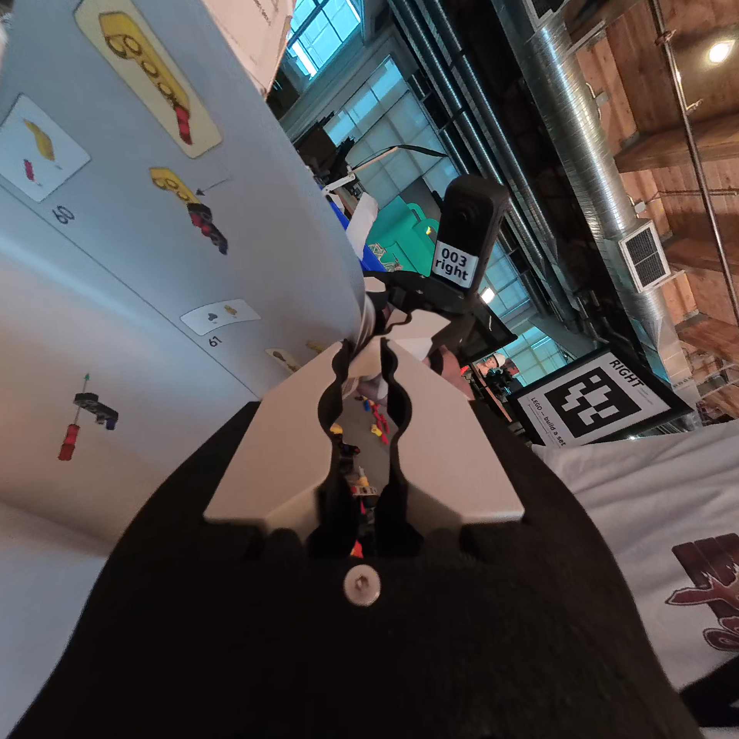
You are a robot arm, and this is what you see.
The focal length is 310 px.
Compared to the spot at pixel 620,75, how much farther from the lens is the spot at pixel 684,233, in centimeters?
53

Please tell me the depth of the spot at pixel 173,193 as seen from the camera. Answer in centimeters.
13

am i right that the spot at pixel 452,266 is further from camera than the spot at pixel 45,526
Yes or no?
yes

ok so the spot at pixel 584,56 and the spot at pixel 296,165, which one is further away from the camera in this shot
spot at pixel 584,56

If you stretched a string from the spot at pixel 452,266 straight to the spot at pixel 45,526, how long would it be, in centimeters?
27

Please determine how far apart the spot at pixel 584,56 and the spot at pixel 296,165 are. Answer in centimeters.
473

